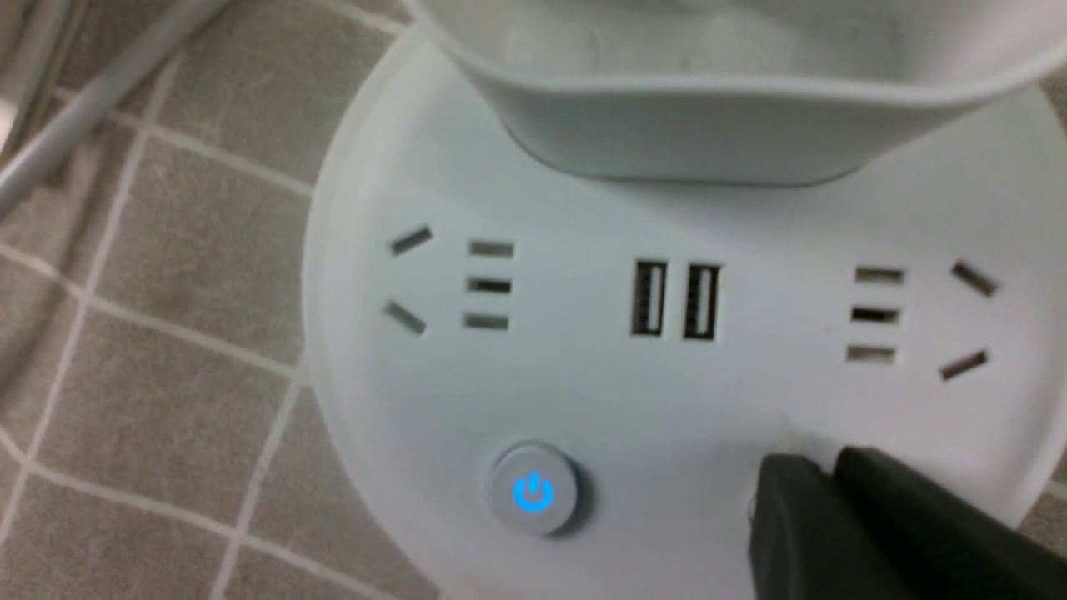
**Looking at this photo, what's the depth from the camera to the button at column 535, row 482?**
approx. 12.8 cm

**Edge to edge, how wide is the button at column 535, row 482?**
approx. 1.5 cm

